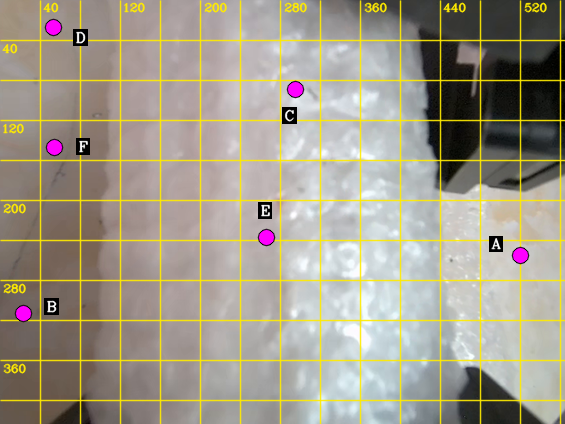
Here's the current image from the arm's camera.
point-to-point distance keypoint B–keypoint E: 95 millimeters
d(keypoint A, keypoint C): 214 millimeters
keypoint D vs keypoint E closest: Keypoint E
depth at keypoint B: 107 millimeters
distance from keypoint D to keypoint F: 39 millimeters
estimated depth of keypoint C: 59 millimeters
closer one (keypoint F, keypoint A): Keypoint F
